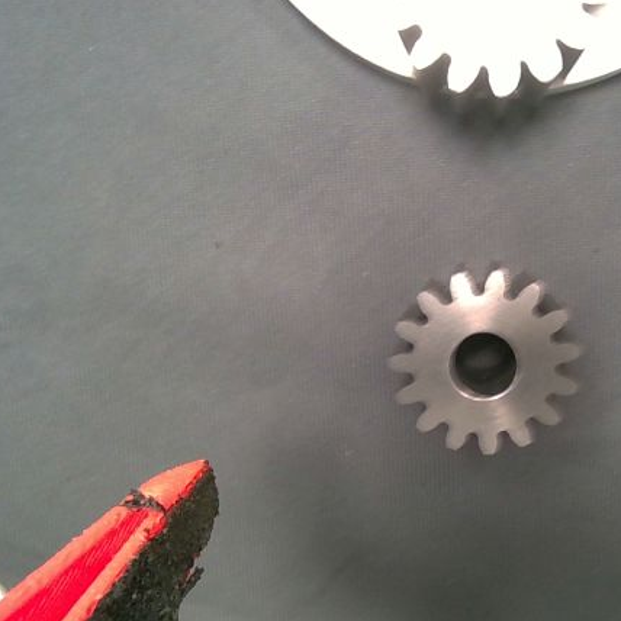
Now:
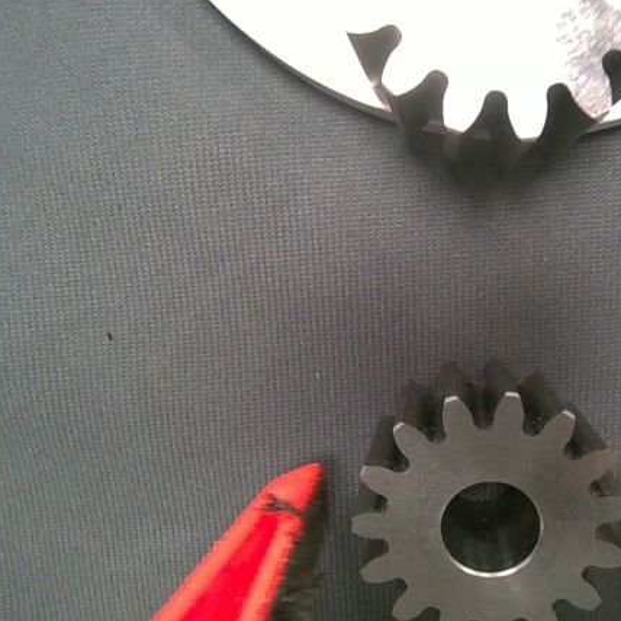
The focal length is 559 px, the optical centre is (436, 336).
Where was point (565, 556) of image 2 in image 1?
[534, 385]
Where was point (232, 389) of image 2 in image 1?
[304, 284]
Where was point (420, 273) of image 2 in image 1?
[438, 198]
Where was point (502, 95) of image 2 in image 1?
[486, 69]
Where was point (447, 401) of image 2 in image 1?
[453, 277]
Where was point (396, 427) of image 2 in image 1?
[419, 295]
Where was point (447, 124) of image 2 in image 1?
[452, 89]
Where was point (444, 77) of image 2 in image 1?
[449, 57]
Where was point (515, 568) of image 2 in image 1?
[500, 394]
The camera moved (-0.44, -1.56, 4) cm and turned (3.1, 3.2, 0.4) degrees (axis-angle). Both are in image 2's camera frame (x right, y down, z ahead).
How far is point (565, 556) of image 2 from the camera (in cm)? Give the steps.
Match in image 1: (534, 385)
Lens distortion: small
Without the rotation = (534, 385) rotated by (-3.1, -3.2, -0.4) degrees = (503, 415)
Parallax in y = 415 - 556 = -141 px
Pixels from centre = 415 - 336 = 79 px
Depth = (focal length · move down - pixels from centre · move ahead) / parallax = (559 · (-1.56) - 79 · 4) / (-141) = (-872.04 - 316) / (-141) = -1188.04 / (-141) = 8.4 cm
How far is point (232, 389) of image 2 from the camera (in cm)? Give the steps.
Match in image 1: (304, 284)
Lens distortion: small
Without the rotation = (304, 284) rotated by (-3.1, -3.2, -0.4) degrees = (271, 315)
Parallax in y = 315 - 389 = -74 px
Pixels from centre = 315 - 336 = -21 px
Depth = (focal length · move down - pixels from centre · move ahead) / parallax = (559 · (-1.56) - (-21) · 4) / (-74) = (-872.04 - (-84)) / (-74) = -788.04 / (-74) = 10.6 cm
